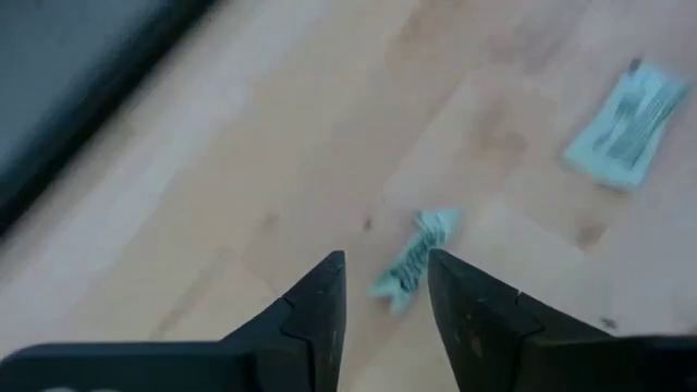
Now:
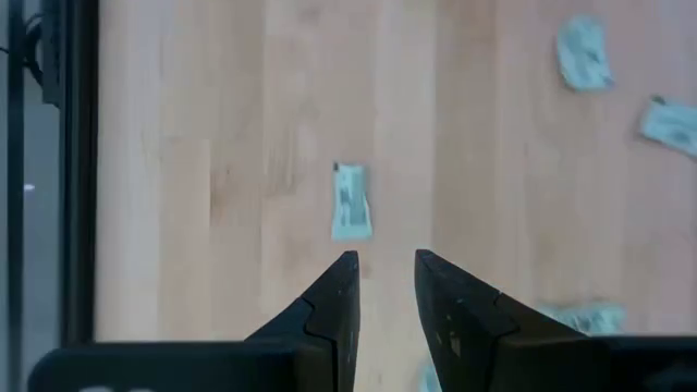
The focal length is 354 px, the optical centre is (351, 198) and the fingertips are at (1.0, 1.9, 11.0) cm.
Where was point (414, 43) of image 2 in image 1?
out of view
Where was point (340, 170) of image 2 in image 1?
[638, 72]
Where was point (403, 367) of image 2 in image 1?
out of view
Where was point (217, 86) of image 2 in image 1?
out of view
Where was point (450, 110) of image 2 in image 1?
out of view
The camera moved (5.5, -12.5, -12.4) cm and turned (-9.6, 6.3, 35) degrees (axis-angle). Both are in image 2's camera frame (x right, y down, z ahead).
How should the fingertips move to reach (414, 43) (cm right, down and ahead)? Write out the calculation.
Same point in image 1: out of view, so can't triangulate
Estimated depth ~ 27.8 cm
Right of the camera = (x - centre x) * depth / focal length = (414 - 351) * 27.8 / 354 = 4.9 cm
Down from the camera = (y - centre y) * depth / focal length = (43 - 198) * 27.8 / 354 = -12.2 cm
Offset = (right, down, depth) - fingertips = (4.9, -12.2, 27.8) - (1.0, 1.9, 11.0) = (3.9, -14.1, 16.8) cm
Between the fingers? no
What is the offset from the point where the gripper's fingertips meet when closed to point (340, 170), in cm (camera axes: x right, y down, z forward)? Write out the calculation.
Same point in image 1: (638, 72)
Lens distortion: small
With the camera's turn undone = (638, 72) rotated by (9.6, -6.3, -35) degrees = (465, -128)
Disparity in y = -128 - 170 = -298 px
Pixels from centre = -128 - 198 = -326 px
Depth = (focal length * move down - pixels from centre * move ahead) / disparity = (354 * (-12.5) - (-326) * (-12.4)) / (-298) = (-4425 - 4042.4) / (-298) = -8467.4 / (-298) = 28.4 cm
Right of the camera = (x - centre x) * depth / focal length = (340 - 351) * 28.4 / 354 = -0.9 cm
Down from the camera = (y - centre y) * depth / focal length = (170 - 198) * 28.4 / 354 = -2.2 cm
Offset = (right, down, depth) - fingertips = (-0.9, -2.2, 28.4) - (1.0, 1.9, 11.0) = (-1.9, -4.1, 17.4) cm
Between the fingers? no
